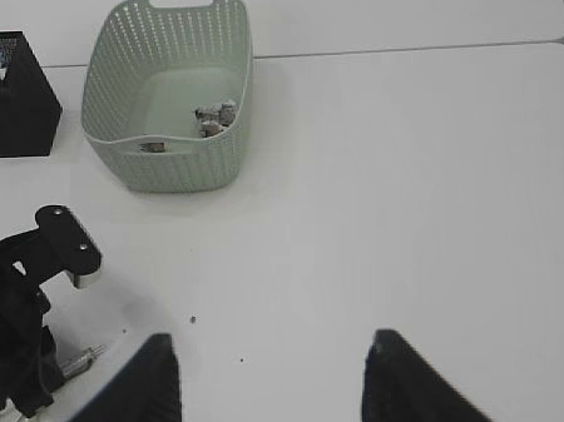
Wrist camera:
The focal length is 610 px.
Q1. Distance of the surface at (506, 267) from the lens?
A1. approx. 54.5 cm

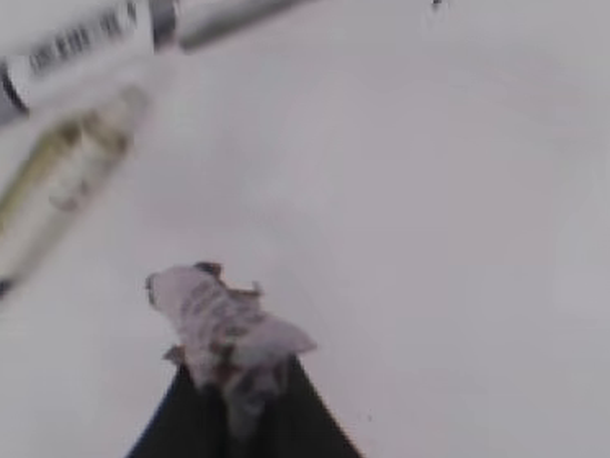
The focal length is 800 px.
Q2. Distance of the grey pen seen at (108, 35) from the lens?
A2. approx. 16.4 cm

